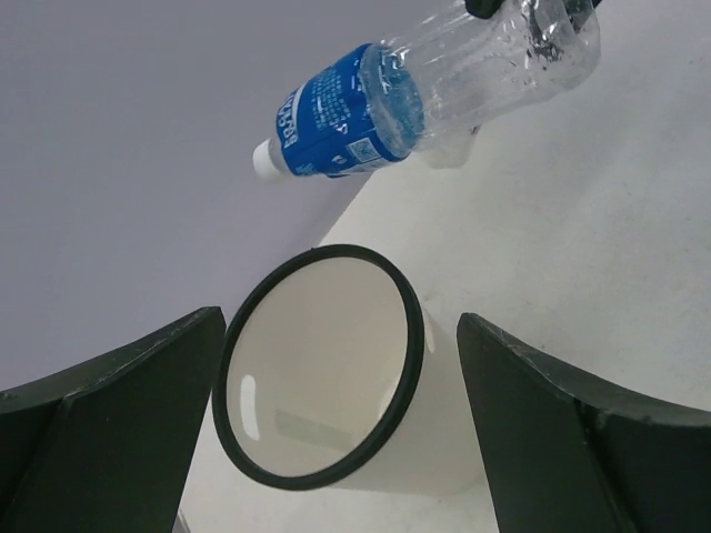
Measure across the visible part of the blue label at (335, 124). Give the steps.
Physical span ≈ 5.3 cm
Edges: (318, 75), (352, 172)
Apparent span = √((352 − 318)² + (172 − 75)²) = 103 px
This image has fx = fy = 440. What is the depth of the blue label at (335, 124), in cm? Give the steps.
Distance from the camera = focal length × physical span ÷ apparent span = 440 × 5.3 ÷ 103 = 22.6 cm
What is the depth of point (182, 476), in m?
0.12
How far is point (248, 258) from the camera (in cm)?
74.5
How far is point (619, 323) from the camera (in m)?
0.45
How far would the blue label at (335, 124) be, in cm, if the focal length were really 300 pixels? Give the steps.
Distance from the camera = focal length × physical span ÷ apparent span = 300 × 5.3 ÷ 103 = 15.4 cm
